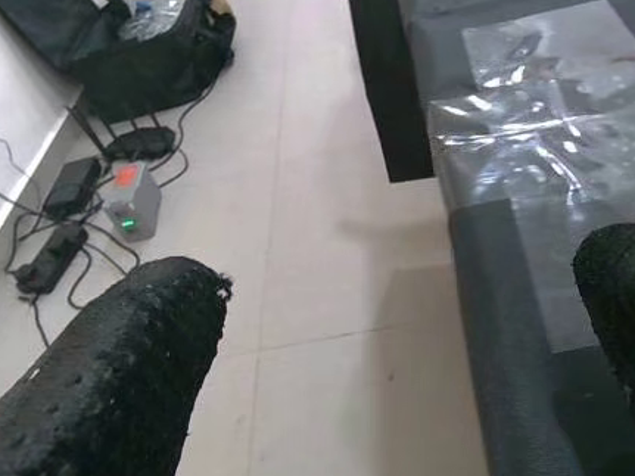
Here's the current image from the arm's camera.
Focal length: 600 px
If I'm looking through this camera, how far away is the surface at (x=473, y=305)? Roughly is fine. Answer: It's 6 in away.
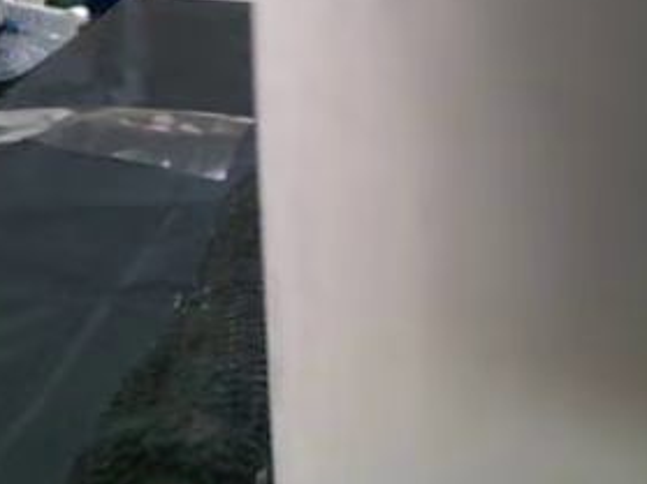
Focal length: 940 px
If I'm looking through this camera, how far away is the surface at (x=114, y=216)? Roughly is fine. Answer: It's 18 in away.
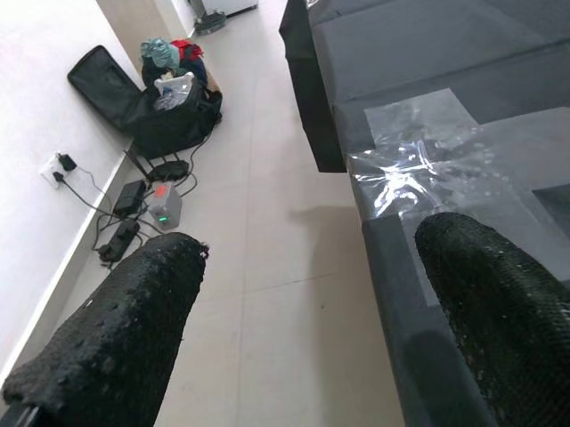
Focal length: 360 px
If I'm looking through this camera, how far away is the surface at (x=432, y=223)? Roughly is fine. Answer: It's 4 in away.
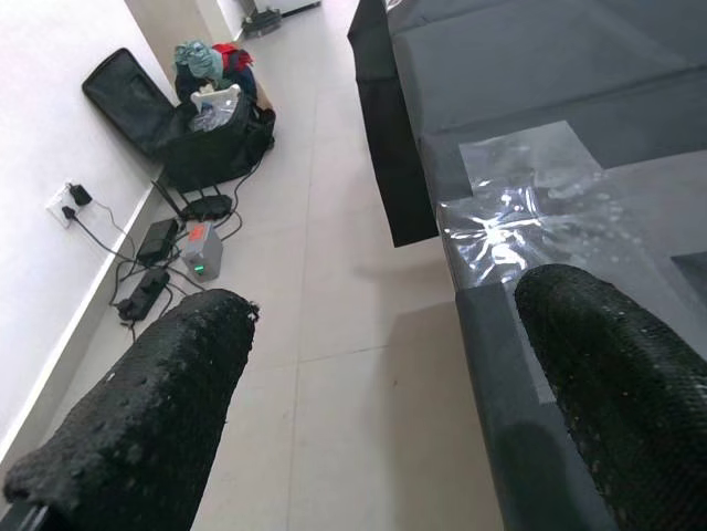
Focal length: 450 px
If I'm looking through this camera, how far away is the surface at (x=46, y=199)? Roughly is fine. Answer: It's 53 in away.
